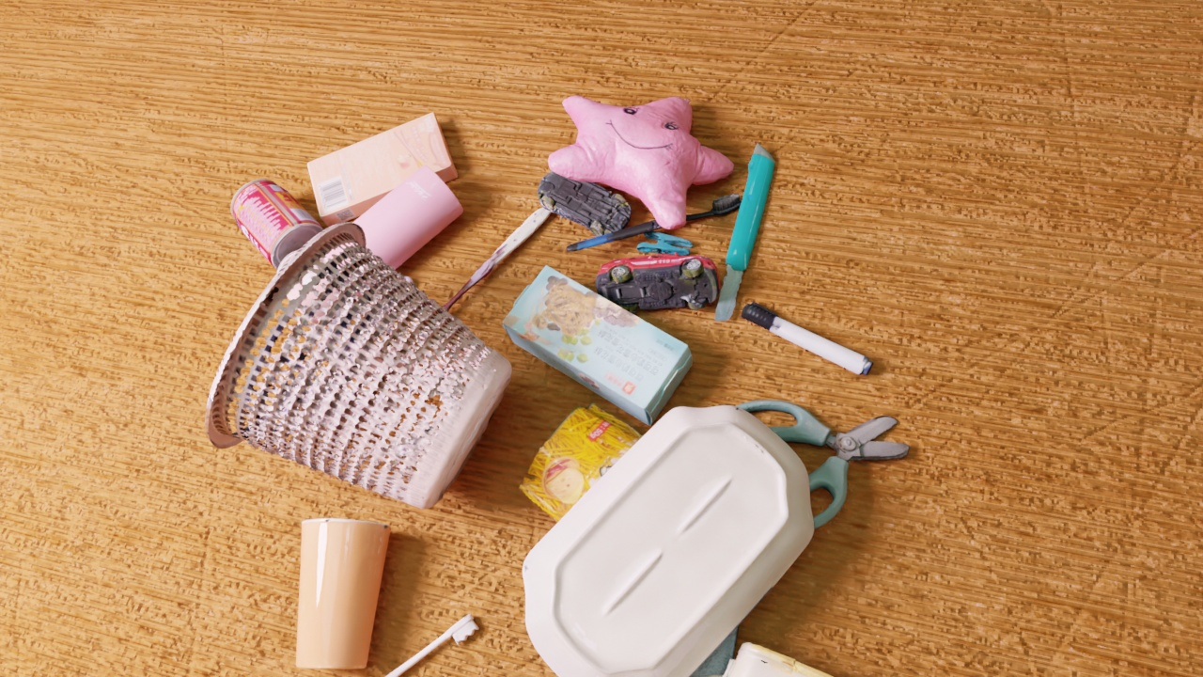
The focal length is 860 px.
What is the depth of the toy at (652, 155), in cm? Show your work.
Opposite edges: (547, 164), (734, 164)
Physical span across the view ≈ 19.4 cm
Span in pixels = 734 − 547 = 187 px
Distance = focal length × physical span / span in pixels = 860 × 19.4 / 187 = 89.2 cm
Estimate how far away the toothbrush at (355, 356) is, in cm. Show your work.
Opposite edges: (345, 269), (345, 430)
Physical span across the view ≈ 16.5 cm
Span in pixels = 430 − 269 = 161 px
Distance = focal length × physical span / span in pixels = 860 × 16.5 / 161 = 88.1 cm
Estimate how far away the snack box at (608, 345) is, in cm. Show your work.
Opposite edges: (519, 295), (675, 389)
Physical span across the view ≈ 17.5 cm
Span in pixels = √((675 − 519)² + (389 − 295)²) = 182 px
Distance = focal length × physical span / span in pixels = 860 × 17.5 / 182 = 82.7 cm
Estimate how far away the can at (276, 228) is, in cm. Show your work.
Opposite edges: (244, 185), (300, 248)
Physical span across the view ≈ 9.2 cm
Span in pixels = √((300 − 244)² + (248 − 185)²) = 84 px
Distance = focal length × physical span / span in pixels = 860 × 9.2 / 84 = 94.2 cm
